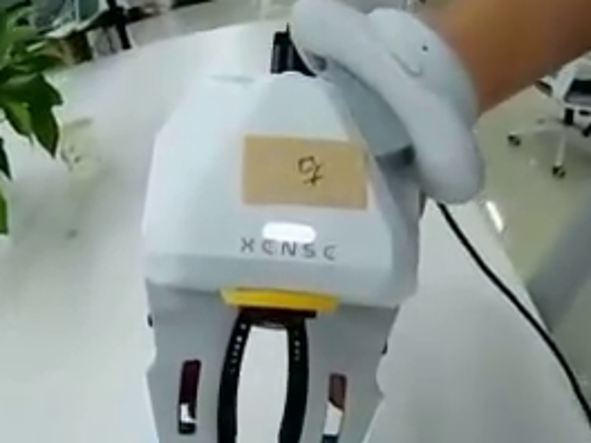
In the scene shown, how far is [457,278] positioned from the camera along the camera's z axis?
1.362 ft

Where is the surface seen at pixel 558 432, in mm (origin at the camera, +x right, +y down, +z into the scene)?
(193, 137, 275)

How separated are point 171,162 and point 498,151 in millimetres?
2300

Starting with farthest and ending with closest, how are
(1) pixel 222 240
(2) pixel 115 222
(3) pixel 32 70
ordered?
(2) pixel 115 222, (3) pixel 32 70, (1) pixel 222 240

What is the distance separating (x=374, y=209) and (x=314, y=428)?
91 mm

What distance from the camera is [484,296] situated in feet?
1.291

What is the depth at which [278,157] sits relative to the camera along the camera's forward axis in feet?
0.333

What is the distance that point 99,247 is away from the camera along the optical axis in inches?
20.47

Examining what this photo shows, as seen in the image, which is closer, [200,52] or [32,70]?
[32,70]

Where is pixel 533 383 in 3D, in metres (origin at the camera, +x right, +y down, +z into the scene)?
(0.185, 0.113, 0.313)

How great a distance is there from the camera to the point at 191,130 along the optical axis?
0.110 metres

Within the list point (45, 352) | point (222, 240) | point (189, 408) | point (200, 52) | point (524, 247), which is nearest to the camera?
point (222, 240)

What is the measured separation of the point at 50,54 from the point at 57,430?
0.431 metres

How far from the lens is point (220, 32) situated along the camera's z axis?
1.483 metres

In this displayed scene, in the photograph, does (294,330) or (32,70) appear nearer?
(294,330)

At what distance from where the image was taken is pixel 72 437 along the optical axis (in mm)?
309

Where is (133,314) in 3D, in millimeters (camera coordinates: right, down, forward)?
(-152, 85, 420)

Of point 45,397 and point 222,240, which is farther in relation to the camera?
point 45,397

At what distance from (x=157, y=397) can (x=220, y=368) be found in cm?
2.5

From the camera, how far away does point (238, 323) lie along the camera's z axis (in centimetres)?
15.8

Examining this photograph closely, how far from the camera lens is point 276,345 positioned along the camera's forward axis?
37.3cm

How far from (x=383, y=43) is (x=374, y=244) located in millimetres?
47

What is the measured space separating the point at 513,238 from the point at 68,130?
1499mm
